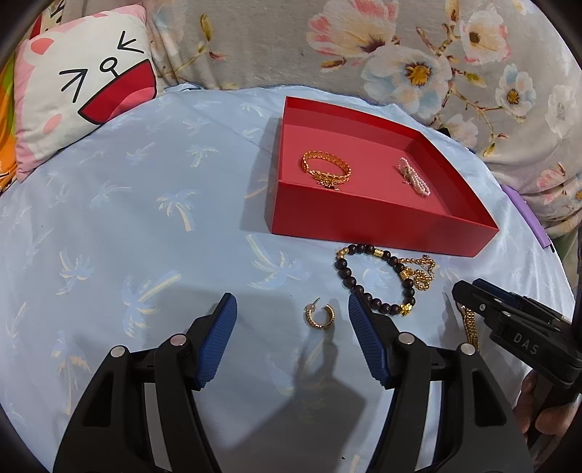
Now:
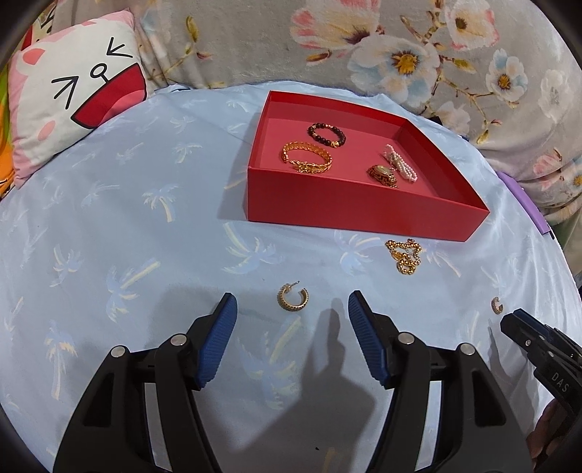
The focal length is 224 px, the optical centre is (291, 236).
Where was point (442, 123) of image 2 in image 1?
[450, 135]
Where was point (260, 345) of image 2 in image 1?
[290, 362]
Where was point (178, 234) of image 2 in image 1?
[199, 244]
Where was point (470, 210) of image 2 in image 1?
[480, 228]
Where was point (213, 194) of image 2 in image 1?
[233, 203]
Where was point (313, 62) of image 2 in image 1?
[327, 68]
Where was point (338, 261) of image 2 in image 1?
[361, 277]
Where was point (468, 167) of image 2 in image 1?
[476, 181]
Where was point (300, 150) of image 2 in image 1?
[319, 159]
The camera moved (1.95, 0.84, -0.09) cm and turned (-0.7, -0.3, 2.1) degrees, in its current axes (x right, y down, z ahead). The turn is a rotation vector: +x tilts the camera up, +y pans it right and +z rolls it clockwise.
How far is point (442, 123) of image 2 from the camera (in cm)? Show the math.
In image 1: (450, 135)
Lens distortion: too large to triangulate
Depth: about 45.3 cm
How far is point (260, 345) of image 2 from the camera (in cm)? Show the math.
In image 1: (290, 362)
Lens distortion: too large to triangulate
Depth: about 11.3 cm
